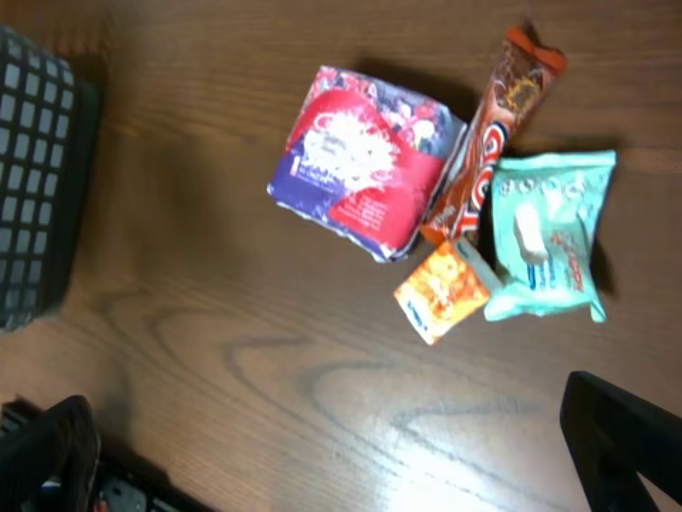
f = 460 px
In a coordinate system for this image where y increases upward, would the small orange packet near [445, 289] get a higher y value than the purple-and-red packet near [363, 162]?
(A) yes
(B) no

B

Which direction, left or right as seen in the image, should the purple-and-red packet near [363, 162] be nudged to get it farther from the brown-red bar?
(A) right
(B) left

B

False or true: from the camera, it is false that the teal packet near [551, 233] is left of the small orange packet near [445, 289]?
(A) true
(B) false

A

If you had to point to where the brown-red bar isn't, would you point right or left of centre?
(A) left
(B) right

A

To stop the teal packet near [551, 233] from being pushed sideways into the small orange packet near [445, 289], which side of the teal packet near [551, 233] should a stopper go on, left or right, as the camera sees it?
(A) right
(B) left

B

